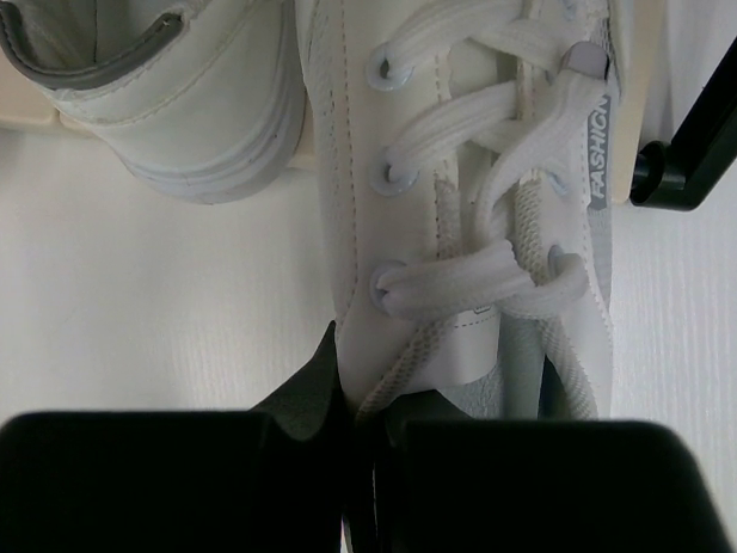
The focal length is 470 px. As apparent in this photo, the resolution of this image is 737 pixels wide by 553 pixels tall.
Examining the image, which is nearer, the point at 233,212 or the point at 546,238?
the point at 546,238

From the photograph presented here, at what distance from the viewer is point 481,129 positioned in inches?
3.36

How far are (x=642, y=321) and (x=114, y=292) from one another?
0.24 m

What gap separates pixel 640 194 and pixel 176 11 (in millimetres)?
173

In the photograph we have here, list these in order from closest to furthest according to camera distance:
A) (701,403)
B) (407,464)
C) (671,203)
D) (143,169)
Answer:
(407,464) < (143,169) < (671,203) < (701,403)

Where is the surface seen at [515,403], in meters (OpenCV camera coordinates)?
(0.033, 0.028, 0.104)

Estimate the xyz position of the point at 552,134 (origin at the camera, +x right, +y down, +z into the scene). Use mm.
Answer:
(34, -26, 85)

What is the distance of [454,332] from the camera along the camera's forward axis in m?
0.09

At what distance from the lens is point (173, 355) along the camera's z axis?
220 mm

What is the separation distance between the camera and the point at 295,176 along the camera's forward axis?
0.21 meters

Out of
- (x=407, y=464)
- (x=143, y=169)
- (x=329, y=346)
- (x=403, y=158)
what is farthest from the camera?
(x=143, y=169)

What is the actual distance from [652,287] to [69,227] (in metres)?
0.27

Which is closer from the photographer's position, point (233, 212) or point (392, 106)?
point (392, 106)

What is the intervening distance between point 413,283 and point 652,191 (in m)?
0.14

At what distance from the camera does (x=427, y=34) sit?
3.28 inches

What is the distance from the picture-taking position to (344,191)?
86 millimetres

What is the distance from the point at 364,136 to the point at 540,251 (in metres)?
0.04

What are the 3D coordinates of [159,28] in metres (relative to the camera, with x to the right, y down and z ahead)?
(-0.049, -0.058, 0.108)

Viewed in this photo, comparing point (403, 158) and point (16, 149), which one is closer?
point (403, 158)

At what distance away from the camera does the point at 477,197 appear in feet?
0.28

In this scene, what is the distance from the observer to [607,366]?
103 mm

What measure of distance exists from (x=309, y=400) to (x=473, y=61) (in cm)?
7.1

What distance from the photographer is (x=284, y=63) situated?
0.500 ft
